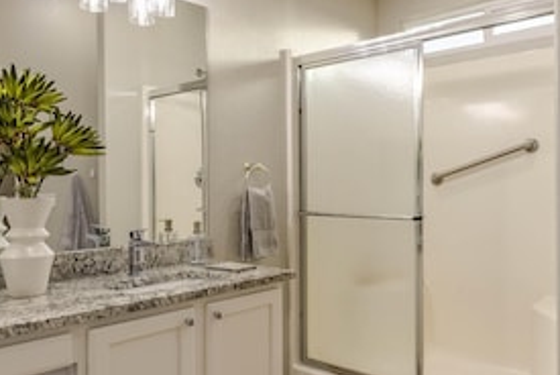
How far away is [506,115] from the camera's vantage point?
265 centimetres

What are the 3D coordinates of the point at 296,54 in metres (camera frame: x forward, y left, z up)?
(2.80, -0.12, 0.73)

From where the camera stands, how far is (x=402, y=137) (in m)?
2.33

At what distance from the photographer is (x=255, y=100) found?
8.72ft

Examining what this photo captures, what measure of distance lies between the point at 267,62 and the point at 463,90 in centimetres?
114

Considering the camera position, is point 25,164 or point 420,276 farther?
point 420,276

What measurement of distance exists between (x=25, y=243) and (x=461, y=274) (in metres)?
2.19

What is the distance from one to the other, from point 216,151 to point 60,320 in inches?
47.6

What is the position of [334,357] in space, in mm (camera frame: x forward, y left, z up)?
(2608, -310, -884)

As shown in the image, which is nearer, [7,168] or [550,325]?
[7,168]

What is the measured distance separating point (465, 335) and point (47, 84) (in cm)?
241

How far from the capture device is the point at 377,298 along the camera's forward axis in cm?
247

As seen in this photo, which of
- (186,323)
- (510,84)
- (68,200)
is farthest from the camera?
(510,84)

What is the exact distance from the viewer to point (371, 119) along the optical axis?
2.46 meters

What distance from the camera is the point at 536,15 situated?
70.0 inches

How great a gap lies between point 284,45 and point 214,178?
0.85m

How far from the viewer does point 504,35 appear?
95.6 inches

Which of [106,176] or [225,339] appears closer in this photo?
[225,339]

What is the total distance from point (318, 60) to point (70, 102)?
1.20 metres

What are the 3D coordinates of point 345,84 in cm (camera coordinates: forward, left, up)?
(258, -36, 53)

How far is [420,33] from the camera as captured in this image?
220cm

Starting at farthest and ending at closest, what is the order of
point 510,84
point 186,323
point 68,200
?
point 510,84 > point 68,200 > point 186,323

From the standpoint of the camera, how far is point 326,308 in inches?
105
